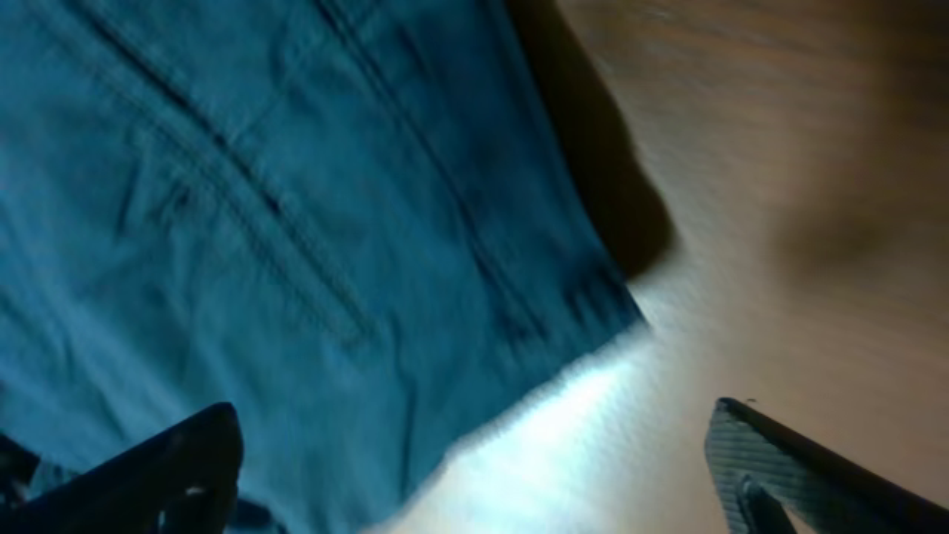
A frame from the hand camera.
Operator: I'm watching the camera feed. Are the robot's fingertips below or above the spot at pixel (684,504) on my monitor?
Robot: above
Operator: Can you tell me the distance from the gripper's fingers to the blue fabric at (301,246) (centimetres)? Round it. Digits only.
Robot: 8
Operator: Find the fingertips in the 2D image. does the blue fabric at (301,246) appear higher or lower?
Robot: higher
